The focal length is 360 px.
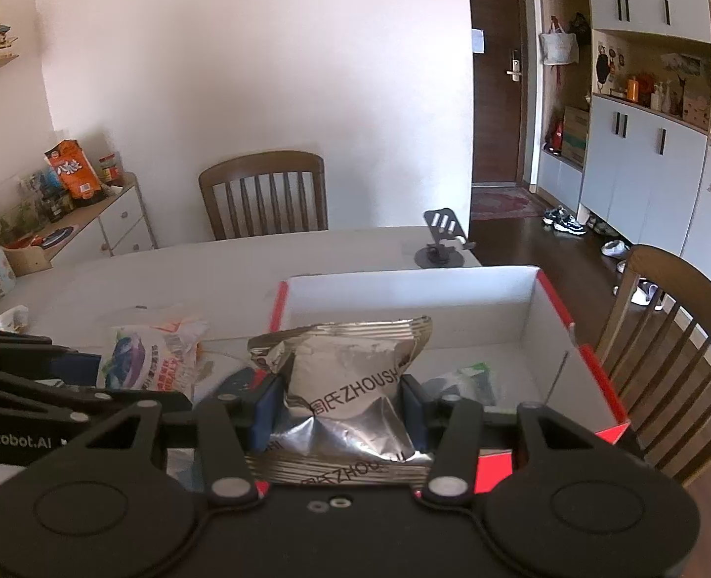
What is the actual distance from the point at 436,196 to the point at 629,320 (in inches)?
48.42

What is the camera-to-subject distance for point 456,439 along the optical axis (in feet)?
0.241

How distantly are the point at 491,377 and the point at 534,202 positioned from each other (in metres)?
2.882

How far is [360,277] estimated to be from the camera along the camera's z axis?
0.379m

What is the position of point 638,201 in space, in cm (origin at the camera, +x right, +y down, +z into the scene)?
(166.7, -51.8, 163.8)

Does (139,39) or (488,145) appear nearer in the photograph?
(139,39)

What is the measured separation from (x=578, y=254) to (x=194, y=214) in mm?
2203

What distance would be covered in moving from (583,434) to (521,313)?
36.1cm

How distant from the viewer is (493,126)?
2.731 meters

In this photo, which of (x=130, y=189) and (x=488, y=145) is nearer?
(x=130, y=189)

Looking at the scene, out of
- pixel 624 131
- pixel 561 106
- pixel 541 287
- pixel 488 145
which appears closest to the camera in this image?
pixel 541 287

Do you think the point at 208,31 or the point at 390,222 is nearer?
the point at 208,31

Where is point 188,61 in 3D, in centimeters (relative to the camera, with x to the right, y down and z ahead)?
(-56.5, -78.5, 99.1)

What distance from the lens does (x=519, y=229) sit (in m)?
2.346

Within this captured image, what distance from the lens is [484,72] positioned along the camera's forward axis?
246.0 centimetres

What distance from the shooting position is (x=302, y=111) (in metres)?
1.154

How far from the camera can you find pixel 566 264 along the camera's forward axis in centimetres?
197.8

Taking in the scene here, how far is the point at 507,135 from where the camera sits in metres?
2.783

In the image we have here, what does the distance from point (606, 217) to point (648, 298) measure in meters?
0.689

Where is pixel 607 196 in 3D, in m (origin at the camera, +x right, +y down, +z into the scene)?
(1.653, -0.605, 1.939)

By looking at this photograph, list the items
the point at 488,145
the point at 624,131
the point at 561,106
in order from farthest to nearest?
1. the point at 488,145
2. the point at 561,106
3. the point at 624,131

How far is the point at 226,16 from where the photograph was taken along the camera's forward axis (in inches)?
36.08

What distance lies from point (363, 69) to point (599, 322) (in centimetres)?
155.8
